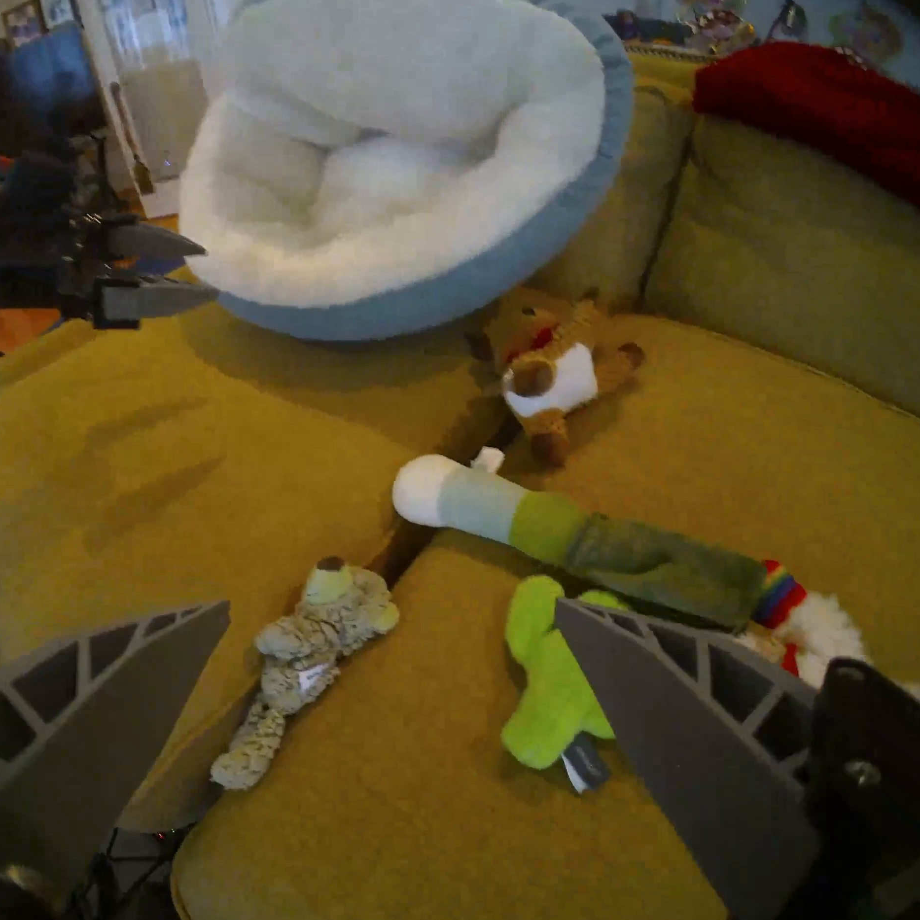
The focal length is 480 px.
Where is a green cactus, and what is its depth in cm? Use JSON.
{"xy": [543, 682], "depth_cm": 23.6}
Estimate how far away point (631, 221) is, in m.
0.542
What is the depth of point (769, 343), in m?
0.469
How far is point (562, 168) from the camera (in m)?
0.329
